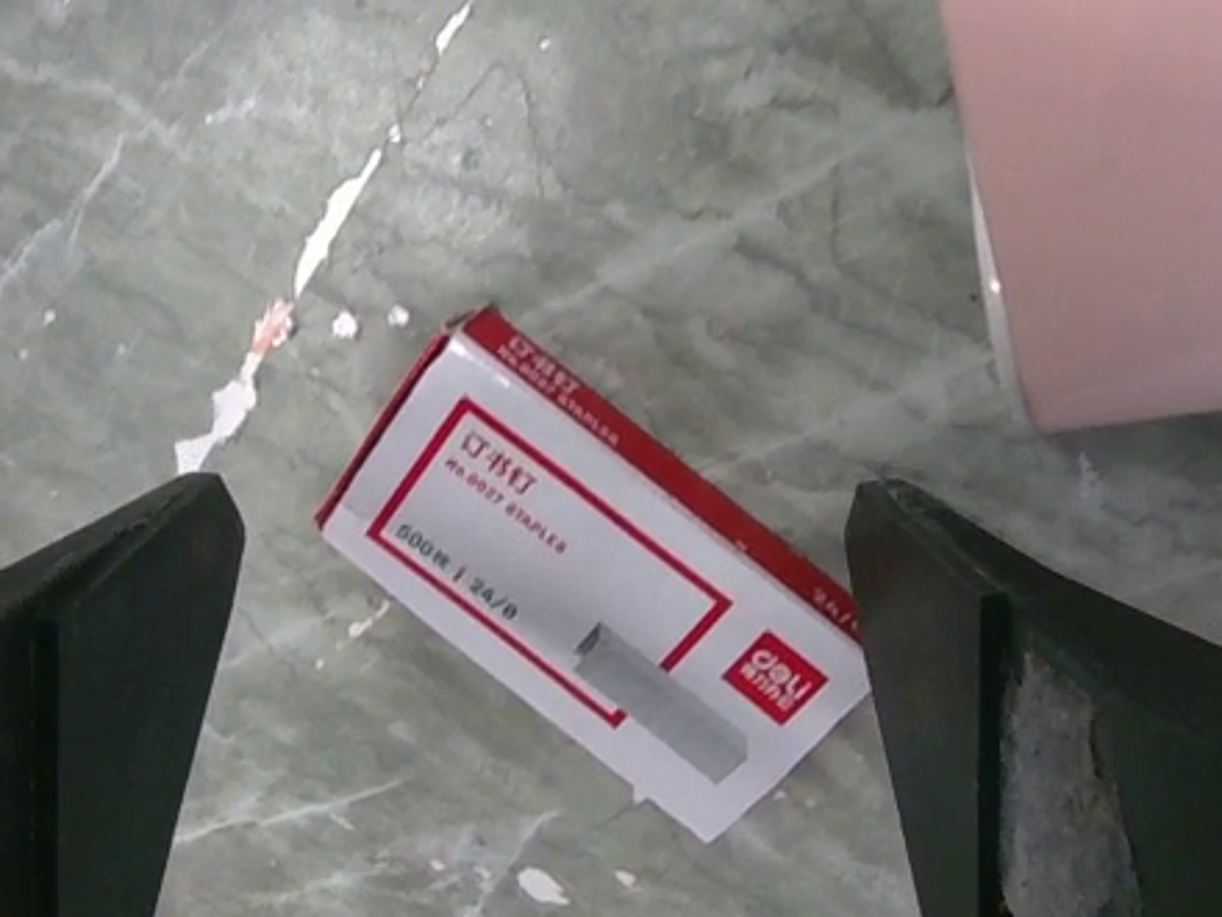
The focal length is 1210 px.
- In the real world, how long is the box at column 517, row 512?
A: 3.2 centimetres B: 7.0 centimetres C: 15.2 centimetres D: 1.5 centimetres
- B
